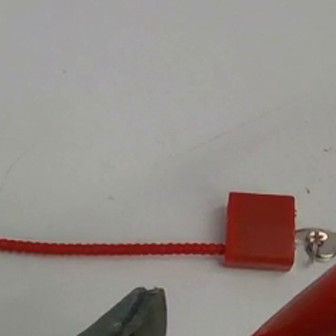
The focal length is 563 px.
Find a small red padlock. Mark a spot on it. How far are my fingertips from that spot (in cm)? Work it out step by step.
Where the fingertips would meet: at (236, 302), depth ≈ 14.9 cm
Small red padlock: at (260, 230), depth ≈ 24.8 cm
Forward = object depth - fingertip depth = 24.8 - 14.9 = 9.9 cm
Right of the fingertips ≈ 1.1 cm
Down from the fingertips ≈ -2.0 cm
Distance = sqrt(forward^2 + right^2 + down^2) = sqrt(9.9^2 + 1.1^2 + (-2.0)^2) = 10.2 cm
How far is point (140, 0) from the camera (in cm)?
32.1
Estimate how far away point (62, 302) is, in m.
0.243
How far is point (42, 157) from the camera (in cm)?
27.1
